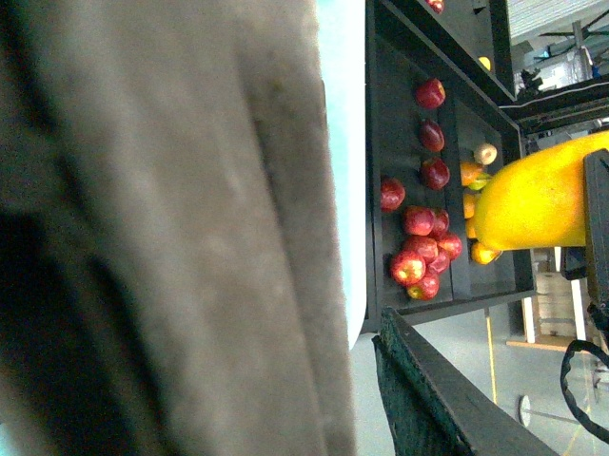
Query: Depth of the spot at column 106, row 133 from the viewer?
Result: 0.093 metres
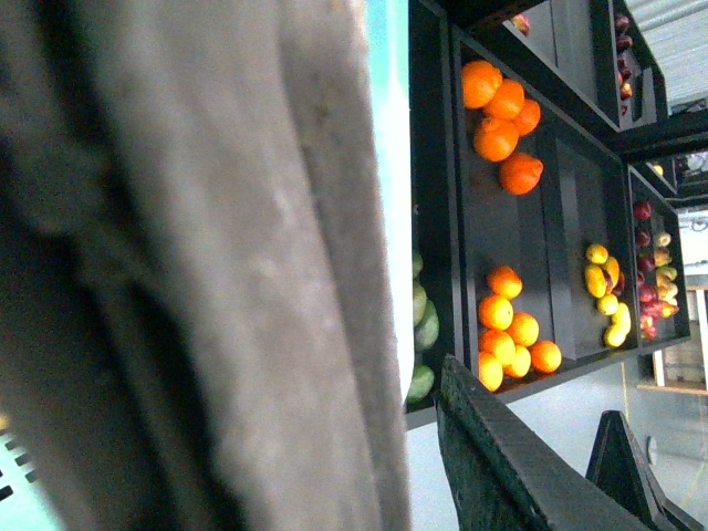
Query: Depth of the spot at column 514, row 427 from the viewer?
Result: 0.073 metres
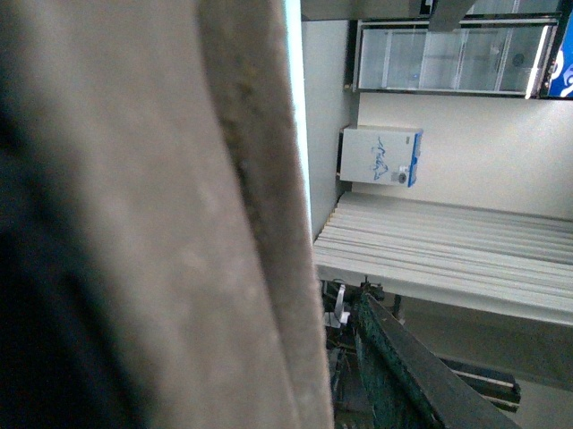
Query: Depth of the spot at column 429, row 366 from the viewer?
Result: 0.070 metres
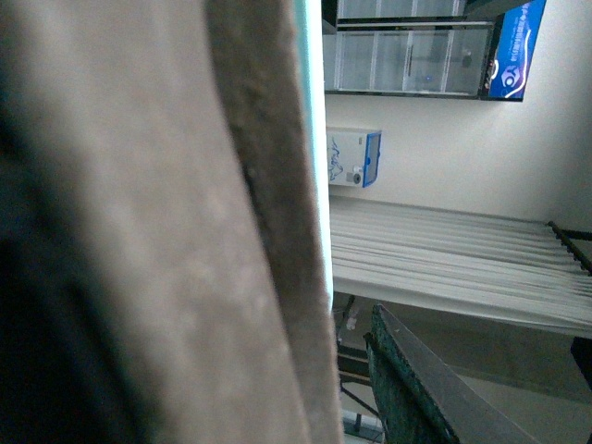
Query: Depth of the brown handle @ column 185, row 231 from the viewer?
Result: 0.057 metres
